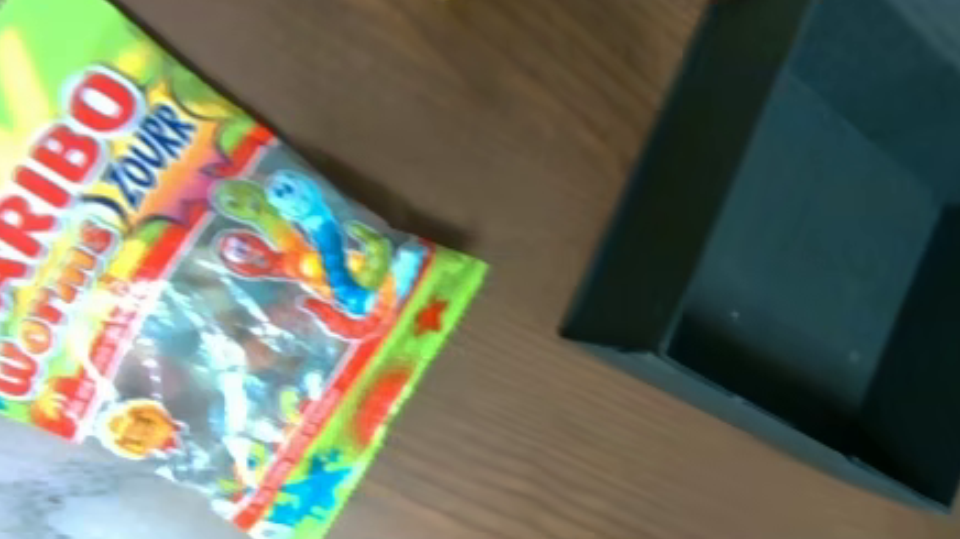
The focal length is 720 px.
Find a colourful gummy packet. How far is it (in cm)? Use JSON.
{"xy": [113, 273], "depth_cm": 23.2}
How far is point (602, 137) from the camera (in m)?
0.330
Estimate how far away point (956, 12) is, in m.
0.301
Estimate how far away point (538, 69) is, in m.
0.313
